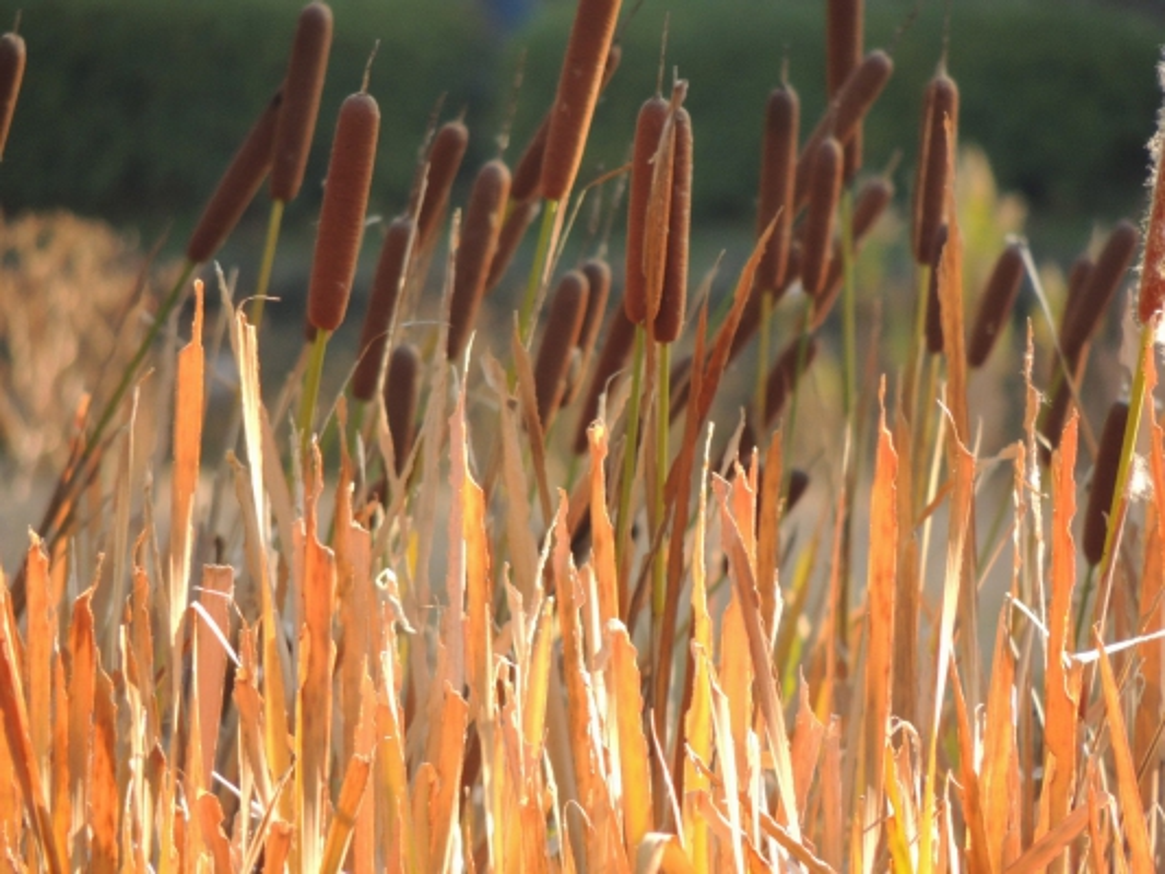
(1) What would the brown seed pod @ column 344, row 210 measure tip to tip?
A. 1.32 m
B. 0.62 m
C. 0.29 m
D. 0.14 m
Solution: D
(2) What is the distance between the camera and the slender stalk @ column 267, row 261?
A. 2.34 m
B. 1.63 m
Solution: B
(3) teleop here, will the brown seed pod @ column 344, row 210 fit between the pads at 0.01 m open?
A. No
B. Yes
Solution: A
